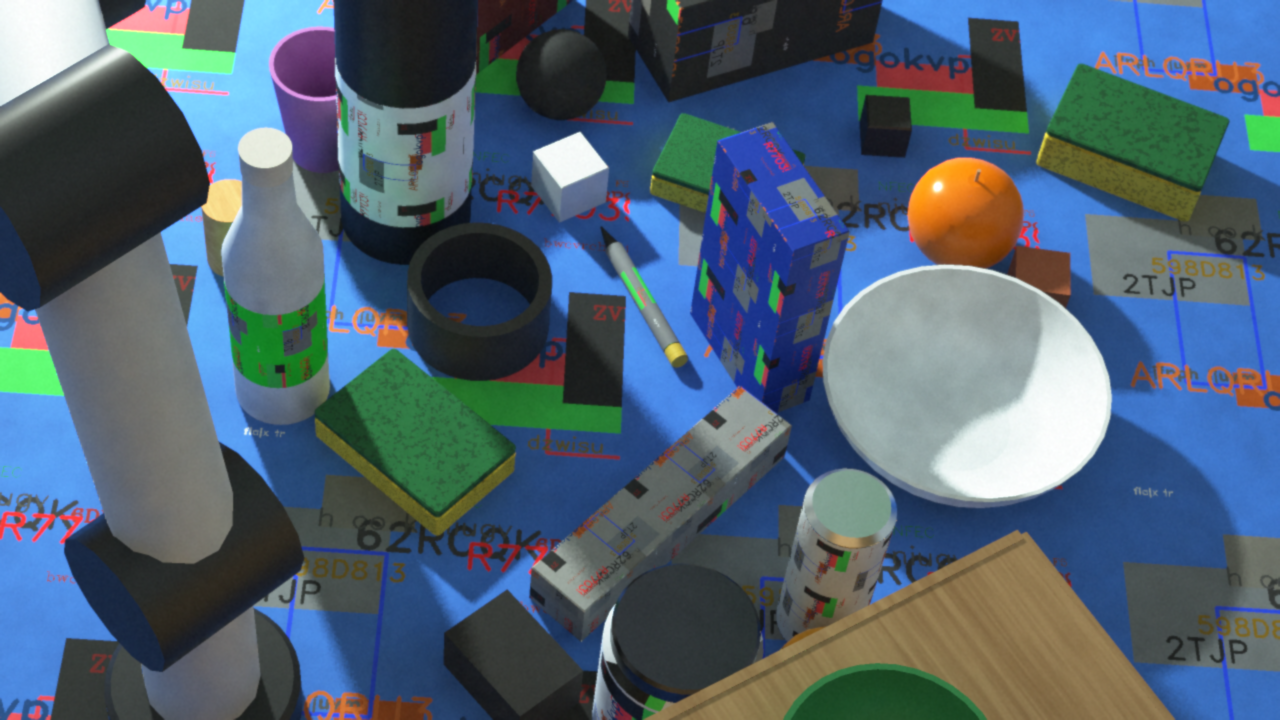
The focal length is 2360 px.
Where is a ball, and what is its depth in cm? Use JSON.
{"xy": [561, 74], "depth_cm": 161.7}
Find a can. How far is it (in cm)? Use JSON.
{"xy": [836, 550], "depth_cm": 132.6}
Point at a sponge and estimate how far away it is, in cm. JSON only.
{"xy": [415, 441], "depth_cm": 146.3}
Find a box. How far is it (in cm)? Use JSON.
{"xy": [659, 511], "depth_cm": 143.6}
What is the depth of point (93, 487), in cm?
145.7
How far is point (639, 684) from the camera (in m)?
1.285
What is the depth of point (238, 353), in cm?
145.1
